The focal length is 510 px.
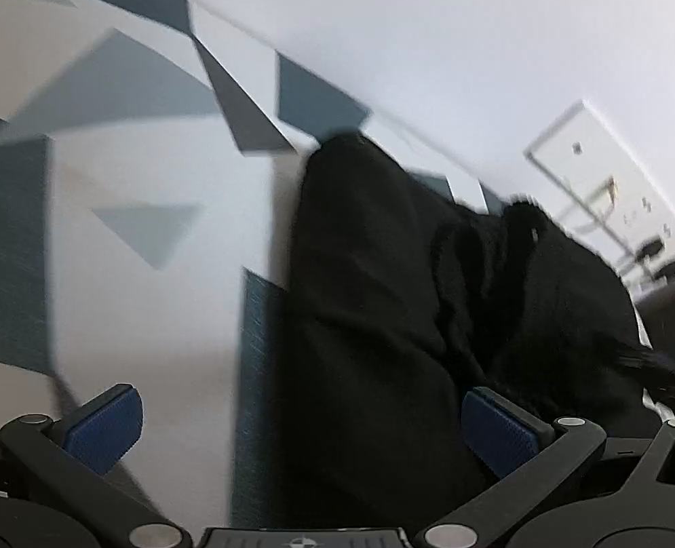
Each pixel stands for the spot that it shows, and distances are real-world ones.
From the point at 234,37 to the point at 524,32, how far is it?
0.29 metres

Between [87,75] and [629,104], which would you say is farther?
[629,104]

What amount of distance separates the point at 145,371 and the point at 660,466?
0.669 ft

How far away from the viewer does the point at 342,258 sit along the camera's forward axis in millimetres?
262

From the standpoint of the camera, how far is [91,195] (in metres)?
0.25

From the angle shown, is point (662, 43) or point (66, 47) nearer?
point (66, 47)

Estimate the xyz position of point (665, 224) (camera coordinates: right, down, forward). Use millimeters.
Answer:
(497, -74, 645)

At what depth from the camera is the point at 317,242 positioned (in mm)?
275

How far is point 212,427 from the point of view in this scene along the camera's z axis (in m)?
0.22

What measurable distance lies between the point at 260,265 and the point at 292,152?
0.386 ft

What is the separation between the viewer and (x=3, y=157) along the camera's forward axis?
0.712 ft

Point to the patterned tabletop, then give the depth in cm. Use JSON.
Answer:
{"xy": [41, 201], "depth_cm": 22.2}

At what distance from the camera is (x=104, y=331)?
0.21m

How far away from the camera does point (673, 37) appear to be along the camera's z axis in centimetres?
43.2

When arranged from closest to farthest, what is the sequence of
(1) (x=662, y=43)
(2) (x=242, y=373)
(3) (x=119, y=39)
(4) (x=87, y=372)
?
1. (4) (x=87, y=372)
2. (2) (x=242, y=373)
3. (3) (x=119, y=39)
4. (1) (x=662, y=43)

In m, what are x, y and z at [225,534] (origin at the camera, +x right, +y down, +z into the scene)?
(-0.014, 0.035, 0.060)

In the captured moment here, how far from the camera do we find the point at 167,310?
0.790 ft

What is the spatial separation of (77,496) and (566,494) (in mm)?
81
